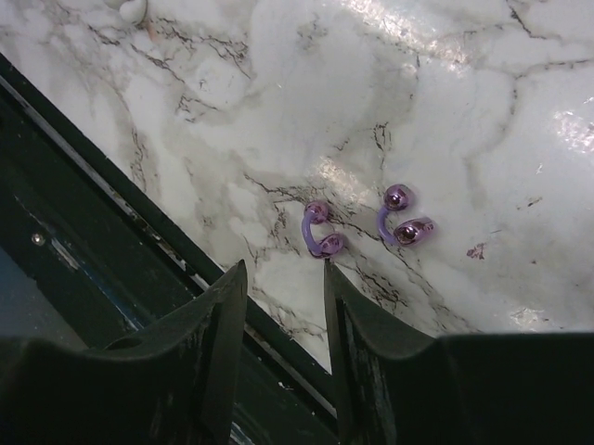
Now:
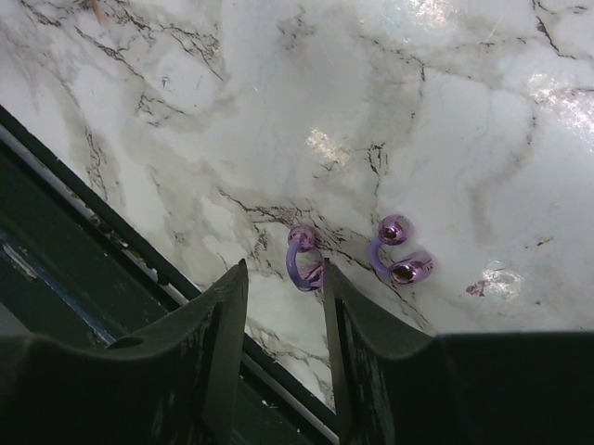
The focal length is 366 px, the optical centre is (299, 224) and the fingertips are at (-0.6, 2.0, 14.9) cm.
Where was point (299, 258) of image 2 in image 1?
[314, 233]
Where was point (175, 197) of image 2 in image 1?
[206, 184]
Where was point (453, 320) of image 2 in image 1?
[456, 284]
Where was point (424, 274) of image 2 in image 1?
[425, 235]
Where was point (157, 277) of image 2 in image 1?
[185, 268]
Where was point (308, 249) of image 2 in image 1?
[322, 222]
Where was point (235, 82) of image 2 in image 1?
[260, 79]
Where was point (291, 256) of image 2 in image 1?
[306, 224]
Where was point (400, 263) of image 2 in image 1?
[403, 225]
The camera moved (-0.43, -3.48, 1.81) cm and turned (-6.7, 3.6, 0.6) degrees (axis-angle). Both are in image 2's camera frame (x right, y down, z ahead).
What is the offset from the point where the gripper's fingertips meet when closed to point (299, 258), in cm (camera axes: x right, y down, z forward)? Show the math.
Match in image 1: (314, 233)
Lens distortion: small
Corrected for the turn = (314, 233) rotated by (6.7, -3.6, -0.6) degrees = (291, 190)
Disparity in y = 190 - 258 = -68 px
Pixels from centre = 190 - 224 = -34 px
Depth = (focal length * move down - pixels from centre * move ahead) / disparity = (366 * (-3.48) - (-34) * 1.81) / (-68) = (-1273.68 - (-61.54)) / (-68) = -1212.14 / (-68) = 17.8 cm
Right of the camera = (x - centre x) * depth / focal length = (299 - 299) * 17.8 / 366 = 0.0 cm
Down from the camera = (y - centre y) * depth / focal length = (258 - 224) * 17.8 / 366 = 1.7 cm
Offset = (right, down, depth) - fingertips = (0.0, 1.7, 17.8) - (-0.6, 2.0, 14.9) = (0.6, -0.3, 2.9) cm
Between the fingers? no
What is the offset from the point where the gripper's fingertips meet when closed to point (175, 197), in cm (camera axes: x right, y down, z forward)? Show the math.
Match in image 1: (206, 184)
Lens distortion: small
Corrected for the turn = (206, 184) rotated by (6.7, -3.6, -0.6) degrees = (178, 140)
Disparity in y = 140 - 197 = -57 px
Pixels from centre = 140 - 224 = -84 px
Depth = (focal length * move down - pixels from centre * move ahead) / disparity = (366 * (-3.48) - (-84) * 1.81) / (-57) = (-1273.68 - (-152.04)) / (-57) = -1121.64 / (-57) = 19.7 cm
Right of the camera = (x - centre x) * depth / focal length = (175 - 299) * 19.7 / 366 = -6.7 cm
Down from the camera = (y - centre y) * depth / focal length = (197 - 224) * 19.7 / 366 = -1.5 cm
Offset = (right, down, depth) - fingertips = (-6.7, -1.5, 19.7) - (-0.6, 2.0, 14.9) = (-6.1, -3.5, 4.8) cm
Between the fingers? no
